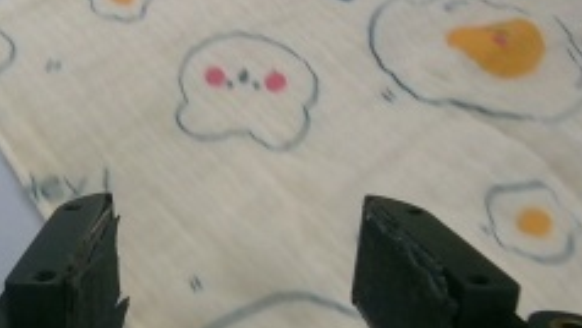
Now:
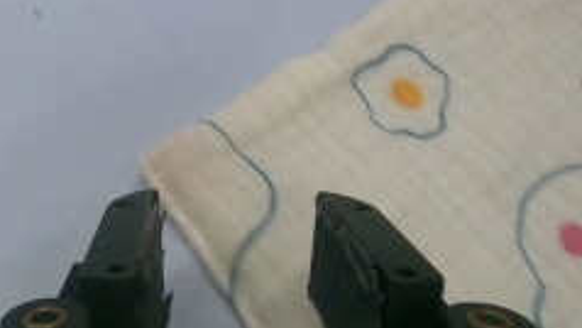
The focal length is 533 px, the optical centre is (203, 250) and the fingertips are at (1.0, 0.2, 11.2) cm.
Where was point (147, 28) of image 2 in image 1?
out of view
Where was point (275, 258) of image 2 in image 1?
[8, 86]
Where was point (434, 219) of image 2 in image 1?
[121, 64]
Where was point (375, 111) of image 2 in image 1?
[96, 4]
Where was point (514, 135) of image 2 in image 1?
[187, 19]
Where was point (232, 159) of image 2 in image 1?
out of view
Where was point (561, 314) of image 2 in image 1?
[193, 116]
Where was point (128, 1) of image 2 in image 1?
out of view
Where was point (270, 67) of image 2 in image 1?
out of view
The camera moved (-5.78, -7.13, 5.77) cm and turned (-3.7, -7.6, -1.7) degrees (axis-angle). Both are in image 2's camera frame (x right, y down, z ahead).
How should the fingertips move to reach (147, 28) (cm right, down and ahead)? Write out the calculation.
Same point in image 1: out of view, so can't triangulate
Depth by eye ≈ 16.1 cm
Right of the camera = (x − centre x) × depth / focal length = (147 − 203) × 16.1 / 533 = -1.7 cm
Down from the camera = (y − centre y) × depth / focal length = (28 − 250) × 16.1 / 533 = -6.7 cm
From the fingertips = (right, down, depth) − fingertips = (-1.7, -6.7, 16.1) − (1.0, 0.2, 11.2) = (-2.7, -6.9, 4.9) cm
Between the fingers? no
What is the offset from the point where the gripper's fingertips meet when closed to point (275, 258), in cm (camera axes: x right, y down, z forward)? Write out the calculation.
Same point in image 1: (8, 86)
Lens distortion: small
With the camera's turn undone = (8, 86) rotated by (3.7, 7.6, 1.7) degrees = (87, 50)
Disparity in y = 50 − 258 = -208 px
Pixels from centre = 50 − 250 = -200 px
Depth = (focal length × move down − pixels from centre × move ahead) / disparity = (533 × (-7.13) − (-200) × 5.77) / (-208) = (-3800.29 − (-1154)) / (-208) = -2646.29 / (-208) = 12.7 cm
Right of the camera = (x − centre x) × depth / focal length = (275 − 203) × 12.7 / 533 = 1.7 cm
Down from the camera = (y − centre y) × depth / focal length = (258 − 250) × 12.7 / 533 = 0.2 cm
From the fingertips = (right, down, depth) − fingertips = (1.7, 0.2, 12.7) − (1.0, 0.2, 11.2) = (0.7, 0.0, 1.5) cm
Between the fingers? maybe
